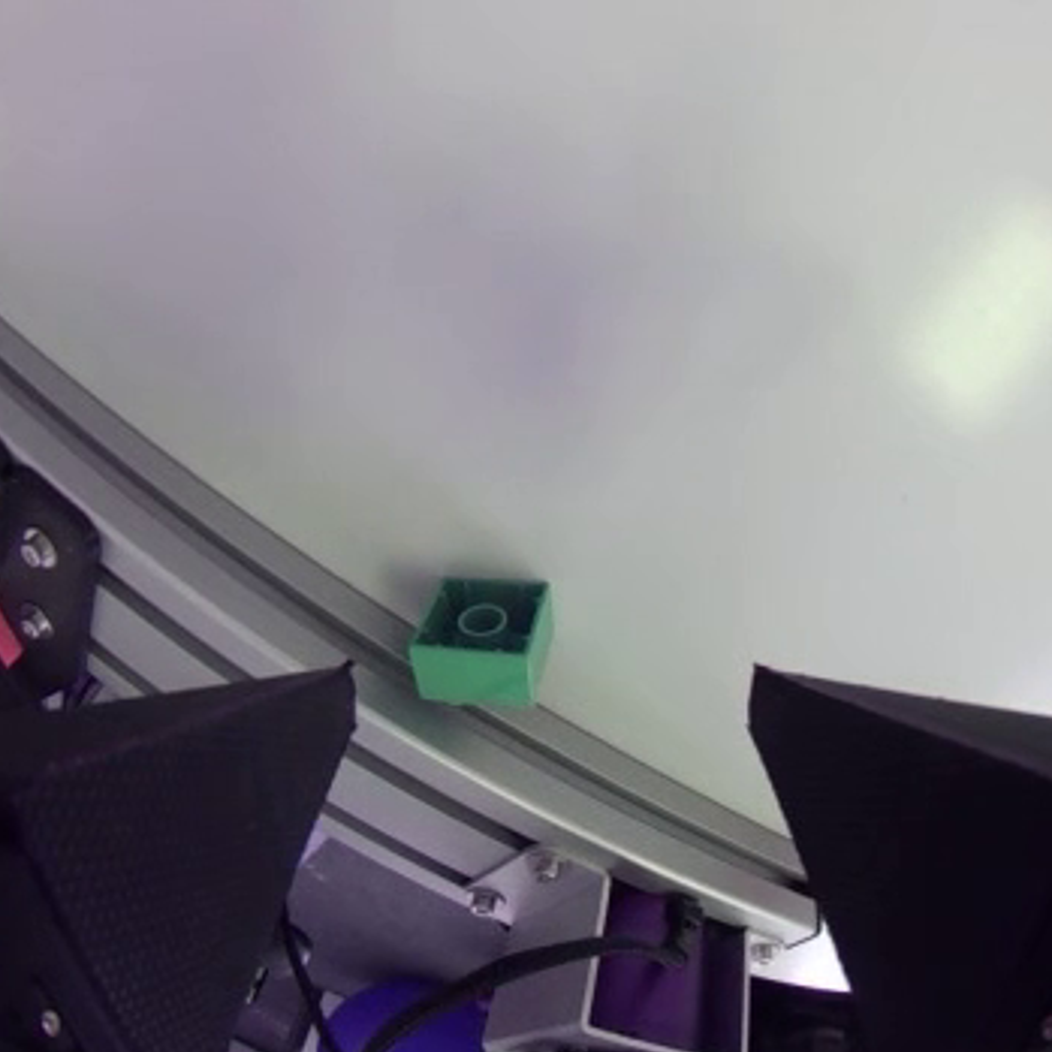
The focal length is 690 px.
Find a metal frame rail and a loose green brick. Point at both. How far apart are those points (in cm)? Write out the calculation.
Metal frame rail: at (227, 652), depth: about 17.1 cm
Loose green brick: at (483, 640), depth: about 17.5 cm
Difference in the image plane: about 7.2 cm
Depth difference = 17.5 - 17.1 = 0.4 cm
Total distance = sqrt(difference in the image plane^2 + depth difference^2) = sqrt(7.2^2 + 0.4^2) = 7.2 cm
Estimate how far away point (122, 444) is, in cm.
18.0
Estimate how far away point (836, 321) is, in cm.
14.2
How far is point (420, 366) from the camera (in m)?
0.164
